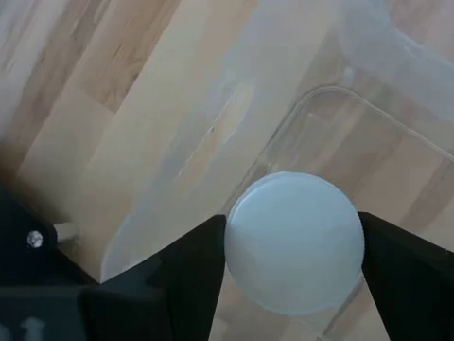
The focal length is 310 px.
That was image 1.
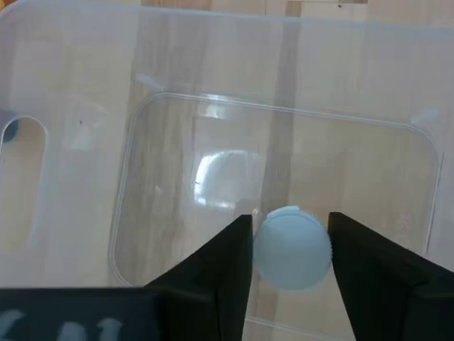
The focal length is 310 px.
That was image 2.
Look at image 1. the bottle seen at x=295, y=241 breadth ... 0.046 m
